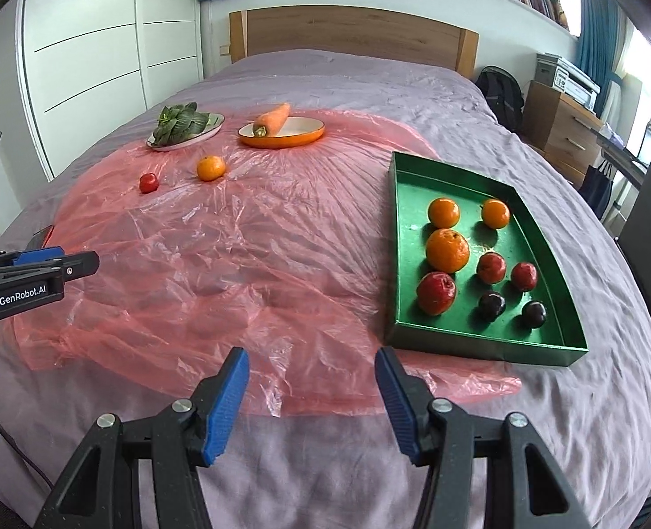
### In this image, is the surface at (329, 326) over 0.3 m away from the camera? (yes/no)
no

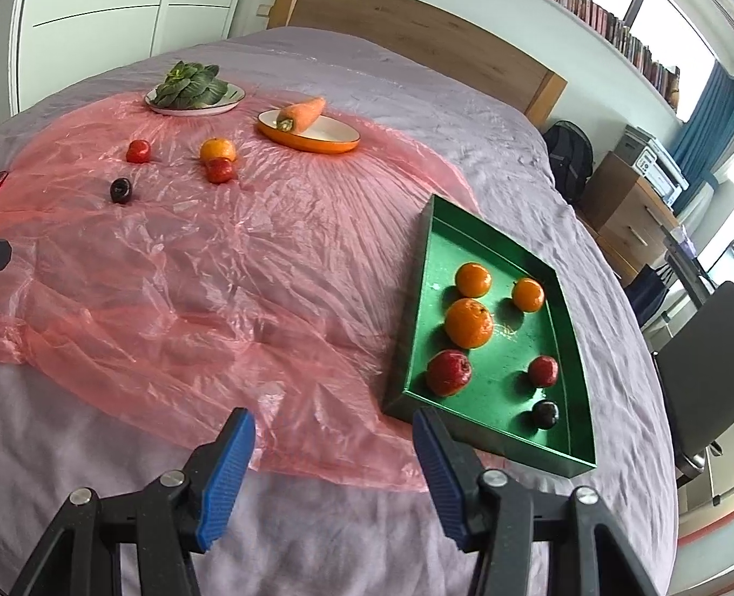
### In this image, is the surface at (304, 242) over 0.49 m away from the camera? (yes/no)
no

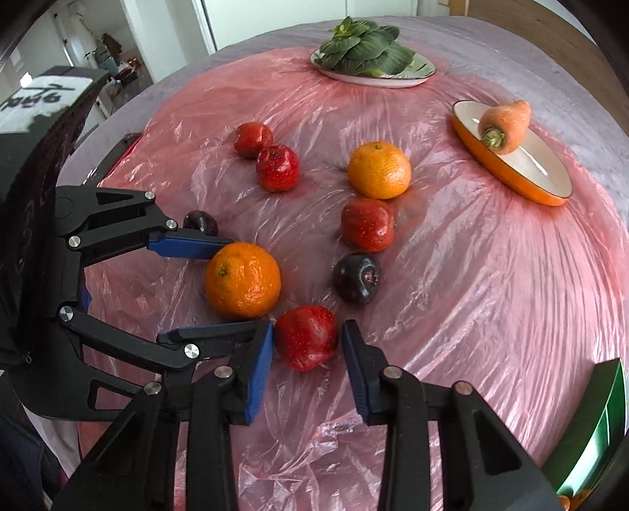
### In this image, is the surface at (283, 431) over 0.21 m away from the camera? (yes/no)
no

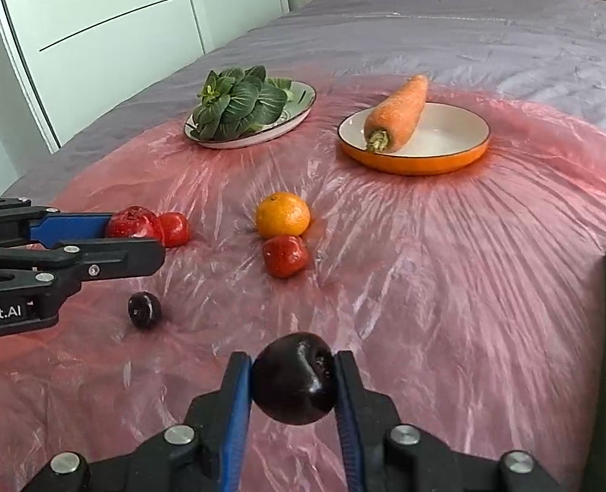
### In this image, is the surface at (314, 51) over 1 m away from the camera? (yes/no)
no

